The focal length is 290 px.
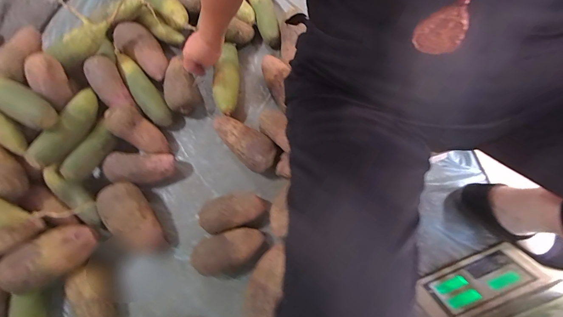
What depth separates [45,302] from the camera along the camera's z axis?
0.56m

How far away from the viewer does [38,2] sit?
810 millimetres

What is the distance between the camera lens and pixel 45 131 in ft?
1.84

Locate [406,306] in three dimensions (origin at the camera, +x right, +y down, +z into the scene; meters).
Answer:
(0.094, 0.111, 0.219)

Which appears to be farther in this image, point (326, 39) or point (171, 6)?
point (171, 6)

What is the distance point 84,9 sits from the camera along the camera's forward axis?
32.37 inches

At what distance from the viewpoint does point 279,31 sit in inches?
29.18

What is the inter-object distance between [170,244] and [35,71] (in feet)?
1.44

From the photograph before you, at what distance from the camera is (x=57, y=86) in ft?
2.00

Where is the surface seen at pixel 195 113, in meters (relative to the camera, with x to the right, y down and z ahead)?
(-0.209, -0.111, 0.710)

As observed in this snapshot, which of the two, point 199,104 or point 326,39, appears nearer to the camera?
point 326,39

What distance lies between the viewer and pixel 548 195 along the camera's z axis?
46.0 centimetres

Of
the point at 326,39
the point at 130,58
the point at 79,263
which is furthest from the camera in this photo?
the point at 130,58

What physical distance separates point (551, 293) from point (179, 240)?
69.4 centimetres

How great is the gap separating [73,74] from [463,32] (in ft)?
2.40

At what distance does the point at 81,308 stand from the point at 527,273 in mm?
833

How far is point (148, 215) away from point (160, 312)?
7.84 inches

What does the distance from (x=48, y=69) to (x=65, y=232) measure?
1.092ft

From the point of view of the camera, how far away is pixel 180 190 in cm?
67.1

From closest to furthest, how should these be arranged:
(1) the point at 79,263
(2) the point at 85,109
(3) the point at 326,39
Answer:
1. (3) the point at 326,39
2. (1) the point at 79,263
3. (2) the point at 85,109

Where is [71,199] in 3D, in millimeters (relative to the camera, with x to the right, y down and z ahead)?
(-459, 89, 634)

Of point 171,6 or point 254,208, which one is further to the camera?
point 171,6

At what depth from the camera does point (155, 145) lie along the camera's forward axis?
2.166 ft
